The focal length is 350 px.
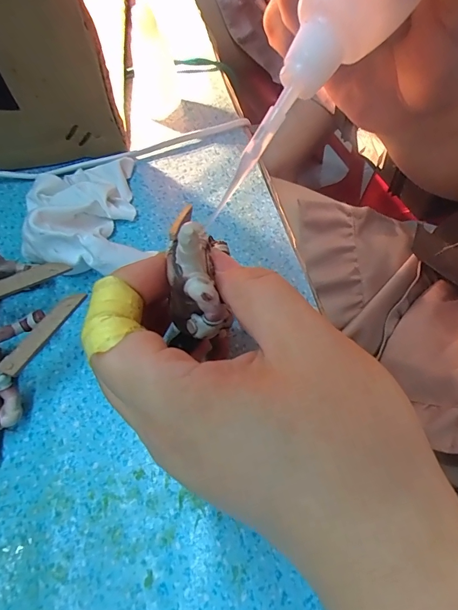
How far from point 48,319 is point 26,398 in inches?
1.62

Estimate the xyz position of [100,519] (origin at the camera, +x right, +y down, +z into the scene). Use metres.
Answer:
(-0.051, 0.085, 0.140)

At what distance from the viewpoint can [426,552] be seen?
3.19 inches

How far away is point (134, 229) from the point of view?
0.216 metres

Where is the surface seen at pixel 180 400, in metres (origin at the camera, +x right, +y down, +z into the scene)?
(-0.013, 0.025, 0.092)

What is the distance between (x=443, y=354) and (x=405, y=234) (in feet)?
0.489

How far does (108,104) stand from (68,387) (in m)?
0.167

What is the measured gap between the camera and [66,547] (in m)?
0.135

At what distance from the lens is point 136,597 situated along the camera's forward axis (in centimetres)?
12.7

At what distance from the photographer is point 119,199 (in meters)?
0.219

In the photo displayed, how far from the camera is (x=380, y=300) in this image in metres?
0.319

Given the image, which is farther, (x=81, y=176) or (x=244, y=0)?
(x=244, y=0)

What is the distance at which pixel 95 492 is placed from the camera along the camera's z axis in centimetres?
14.5

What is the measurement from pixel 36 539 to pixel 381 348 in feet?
0.923

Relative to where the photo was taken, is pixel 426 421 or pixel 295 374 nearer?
pixel 295 374

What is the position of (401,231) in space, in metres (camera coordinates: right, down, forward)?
(0.179, -0.077, 0.368)

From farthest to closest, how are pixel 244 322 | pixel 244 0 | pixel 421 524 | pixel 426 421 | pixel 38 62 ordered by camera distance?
pixel 244 0 > pixel 426 421 > pixel 38 62 > pixel 244 322 > pixel 421 524

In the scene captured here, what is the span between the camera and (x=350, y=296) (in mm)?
323

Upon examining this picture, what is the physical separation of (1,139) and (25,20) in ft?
0.241

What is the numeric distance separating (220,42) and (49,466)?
93.8cm

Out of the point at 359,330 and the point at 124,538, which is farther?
the point at 359,330

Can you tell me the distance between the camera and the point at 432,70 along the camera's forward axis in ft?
0.406

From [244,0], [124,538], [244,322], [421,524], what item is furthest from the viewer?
[244,0]
